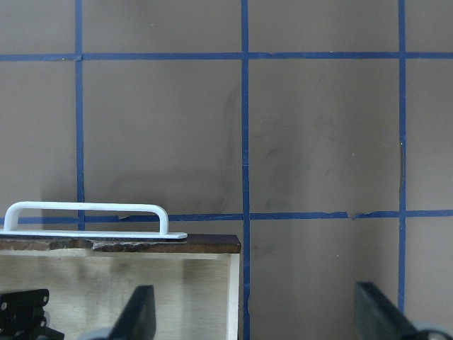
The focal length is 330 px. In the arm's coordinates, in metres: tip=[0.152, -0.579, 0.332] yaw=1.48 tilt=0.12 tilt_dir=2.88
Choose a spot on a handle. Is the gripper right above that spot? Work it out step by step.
Handle: at (11, 217)
Going straight down, the gripper lands at: (232, 214)
Error right in the image ≈ -0.232 m
Error up in the image ≈ 0.017 m
Image right, in the arm's axes = (cos(yaw), sin(yaw)) = (cos(1.48), sin(1.48)) = (0.091, 0.996)
Image up, in the arm's axes = (-sin(yaw), cos(yaw)) = (-0.996, 0.091)
Move = error right × image right + error up × image up = -0.232 × (0.091, 0.996) + 0.017 × (-0.996, 0.091) = (-0.038, -0.230) m
Goal = tip + move = (0.152, -0.579) + (-0.038, -0.230) = (0.114, -0.809) m
Length of the move = √((-0.038)² + (-0.230)²) = 0.233 m
Lined up (within 0.02 m)? 0.233 ≥ 0.02, so no
